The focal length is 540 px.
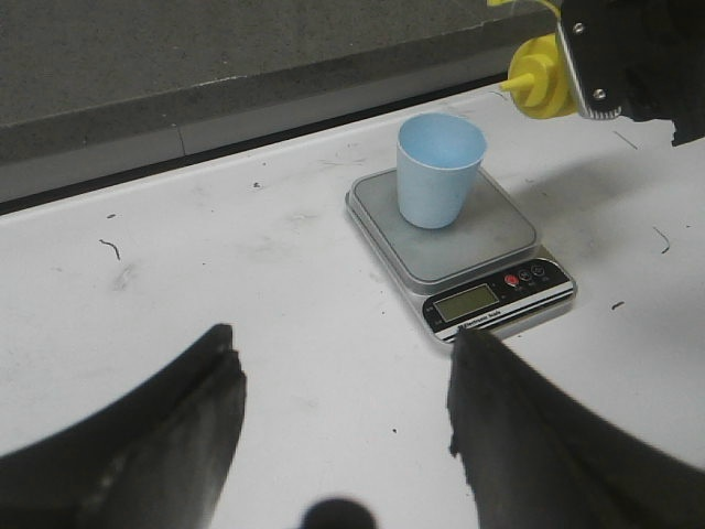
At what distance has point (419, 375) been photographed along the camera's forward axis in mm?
433

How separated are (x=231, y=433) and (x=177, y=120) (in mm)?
498

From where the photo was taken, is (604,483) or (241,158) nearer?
(604,483)

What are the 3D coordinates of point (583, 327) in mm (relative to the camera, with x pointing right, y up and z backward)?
(199, -76, -471)

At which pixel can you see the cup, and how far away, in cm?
(441,171), 42.6 cm

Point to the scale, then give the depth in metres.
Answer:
[485,237], 0.489 metres

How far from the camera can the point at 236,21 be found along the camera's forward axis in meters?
0.558

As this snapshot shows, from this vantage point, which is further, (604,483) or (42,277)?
(42,277)

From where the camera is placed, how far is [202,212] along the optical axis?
0.551 metres

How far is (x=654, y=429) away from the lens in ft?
1.344

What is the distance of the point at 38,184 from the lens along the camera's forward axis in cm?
54.0

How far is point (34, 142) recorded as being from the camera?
0.503 meters

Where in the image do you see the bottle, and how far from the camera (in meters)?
(535, 83), 0.401 meters

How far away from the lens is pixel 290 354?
44.3 centimetres

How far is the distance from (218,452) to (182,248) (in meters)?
0.438

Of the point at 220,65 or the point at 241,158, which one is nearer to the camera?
the point at 220,65

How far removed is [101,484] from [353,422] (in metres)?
0.361

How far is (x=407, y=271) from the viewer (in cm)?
45.9

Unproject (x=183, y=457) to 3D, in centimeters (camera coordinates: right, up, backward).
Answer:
(-2.7, -3.4, -8.6)

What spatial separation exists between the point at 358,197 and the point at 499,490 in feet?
1.426
